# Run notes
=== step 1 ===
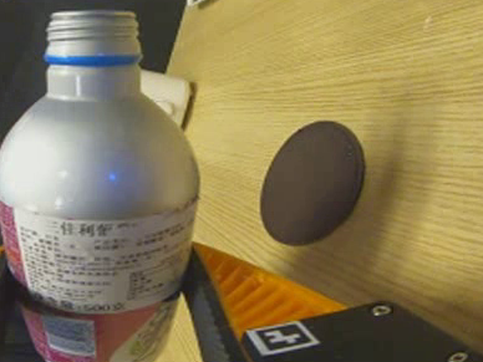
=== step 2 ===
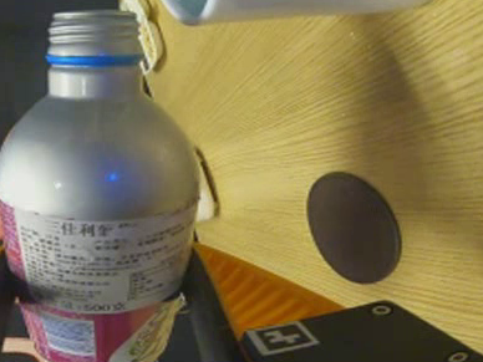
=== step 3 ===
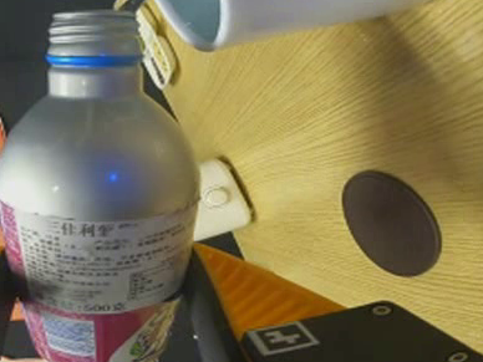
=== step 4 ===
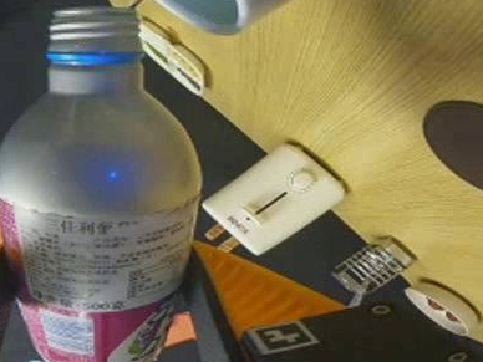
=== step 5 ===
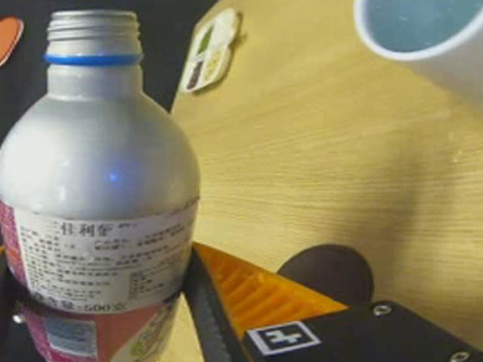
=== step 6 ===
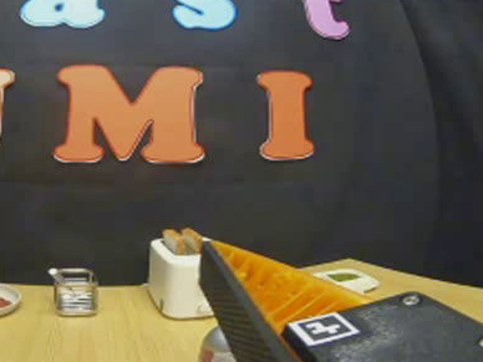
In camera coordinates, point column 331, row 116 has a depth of 120 cm.
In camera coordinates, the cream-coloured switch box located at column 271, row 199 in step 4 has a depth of 55 cm.
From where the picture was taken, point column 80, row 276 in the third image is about 10 cm away.
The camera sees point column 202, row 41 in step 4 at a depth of 45 cm.
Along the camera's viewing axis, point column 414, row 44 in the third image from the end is 20 cm out.
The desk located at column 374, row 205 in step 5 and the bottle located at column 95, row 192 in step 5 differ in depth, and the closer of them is the bottle.
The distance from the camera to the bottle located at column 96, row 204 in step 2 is 10 cm.
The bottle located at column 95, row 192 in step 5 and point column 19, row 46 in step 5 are 88 cm apart.
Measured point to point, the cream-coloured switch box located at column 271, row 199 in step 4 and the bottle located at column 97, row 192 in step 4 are 47 cm apart.
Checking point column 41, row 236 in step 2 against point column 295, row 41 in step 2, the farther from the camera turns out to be point column 295, row 41 in step 2.
